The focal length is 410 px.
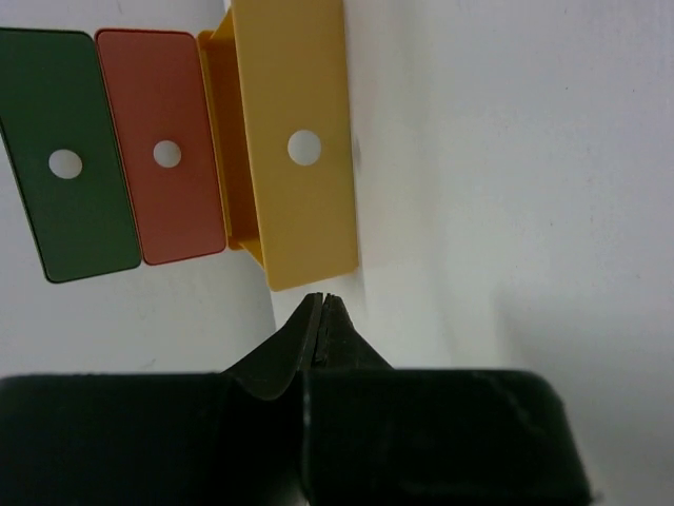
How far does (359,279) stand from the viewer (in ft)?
0.994

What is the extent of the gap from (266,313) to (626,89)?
64.6 centimetres

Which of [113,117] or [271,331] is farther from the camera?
[271,331]

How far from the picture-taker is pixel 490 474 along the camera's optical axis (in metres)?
0.029

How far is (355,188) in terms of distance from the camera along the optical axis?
283 mm

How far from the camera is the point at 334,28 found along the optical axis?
0.252 m

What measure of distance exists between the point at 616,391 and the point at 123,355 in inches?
26.19

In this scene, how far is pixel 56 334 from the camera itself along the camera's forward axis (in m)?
0.595

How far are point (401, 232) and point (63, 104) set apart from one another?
270mm

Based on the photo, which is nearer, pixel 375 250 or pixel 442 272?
pixel 442 272

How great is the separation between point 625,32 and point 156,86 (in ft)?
1.051

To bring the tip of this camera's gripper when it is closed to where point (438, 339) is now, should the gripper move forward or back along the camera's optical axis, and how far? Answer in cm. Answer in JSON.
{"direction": "forward", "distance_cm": 6.8}

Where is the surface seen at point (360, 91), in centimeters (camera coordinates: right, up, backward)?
(1.2, 9.8, -25.0)

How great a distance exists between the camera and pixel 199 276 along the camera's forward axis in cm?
66.1

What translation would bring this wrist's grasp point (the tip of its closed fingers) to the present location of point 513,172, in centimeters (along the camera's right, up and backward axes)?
(7.0, 4.8, -0.1)

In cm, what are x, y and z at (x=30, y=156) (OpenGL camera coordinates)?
(-23.3, 7.3, -30.6)

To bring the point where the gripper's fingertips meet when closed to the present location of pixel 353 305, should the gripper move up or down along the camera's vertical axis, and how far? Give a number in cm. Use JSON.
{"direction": "down", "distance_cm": 2.2}

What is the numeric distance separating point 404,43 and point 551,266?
127mm

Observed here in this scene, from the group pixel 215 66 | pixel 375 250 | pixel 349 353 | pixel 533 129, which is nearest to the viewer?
pixel 349 353

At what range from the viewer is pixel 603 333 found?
127 mm

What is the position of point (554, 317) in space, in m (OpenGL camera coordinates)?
(0.075, -0.023, -0.145)

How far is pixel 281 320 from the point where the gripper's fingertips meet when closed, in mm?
467

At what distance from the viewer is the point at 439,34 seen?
175 mm

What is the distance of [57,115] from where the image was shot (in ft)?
1.002

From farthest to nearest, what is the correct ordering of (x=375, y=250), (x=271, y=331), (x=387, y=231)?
1. (x=271, y=331)
2. (x=375, y=250)
3. (x=387, y=231)

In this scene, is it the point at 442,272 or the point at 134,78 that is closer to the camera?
the point at 442,272

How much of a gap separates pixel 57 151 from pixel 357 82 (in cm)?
23.5
